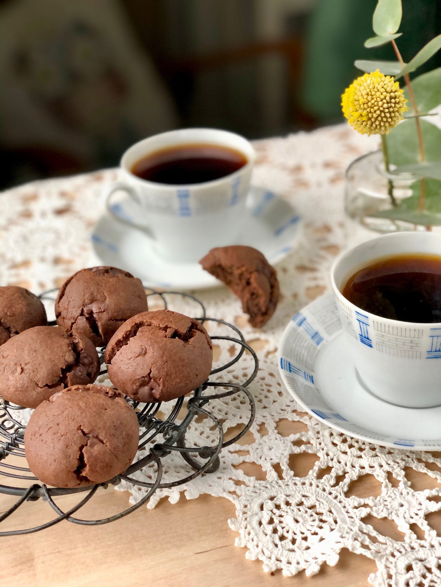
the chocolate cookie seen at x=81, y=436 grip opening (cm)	5.6
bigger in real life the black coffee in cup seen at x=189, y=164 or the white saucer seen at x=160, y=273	white saucer
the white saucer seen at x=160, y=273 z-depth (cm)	59.6
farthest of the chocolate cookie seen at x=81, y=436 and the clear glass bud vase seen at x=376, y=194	clear glass bud vase
